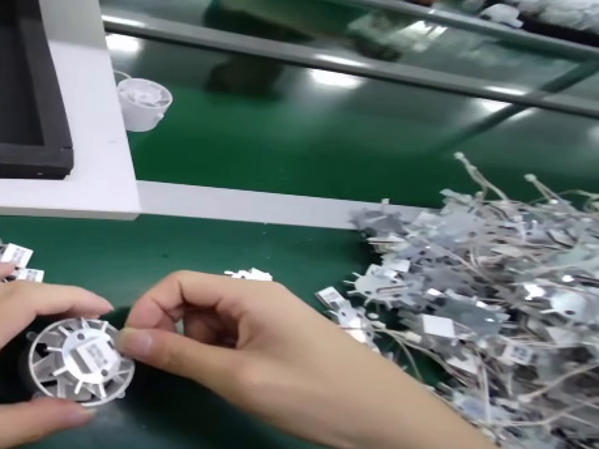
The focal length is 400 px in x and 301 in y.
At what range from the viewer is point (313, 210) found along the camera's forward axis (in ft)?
1.252

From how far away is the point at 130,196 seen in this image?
26.4 cm

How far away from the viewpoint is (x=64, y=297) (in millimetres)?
139

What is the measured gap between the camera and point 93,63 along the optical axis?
31.6 centimetres

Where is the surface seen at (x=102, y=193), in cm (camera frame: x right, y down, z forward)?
(-11.7, -2.8, 25.1)

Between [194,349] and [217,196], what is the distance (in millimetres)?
179

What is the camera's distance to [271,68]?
1420 mm

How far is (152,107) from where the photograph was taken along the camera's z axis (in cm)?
33.1

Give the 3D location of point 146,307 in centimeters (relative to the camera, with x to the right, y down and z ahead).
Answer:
(-6.3, 5.2, 18.3)

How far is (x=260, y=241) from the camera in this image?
332 mm

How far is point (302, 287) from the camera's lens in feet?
1.058

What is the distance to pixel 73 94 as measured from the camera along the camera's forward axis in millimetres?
284

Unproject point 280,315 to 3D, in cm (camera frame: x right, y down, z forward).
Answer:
(-0.7, 4.8, 18.3)
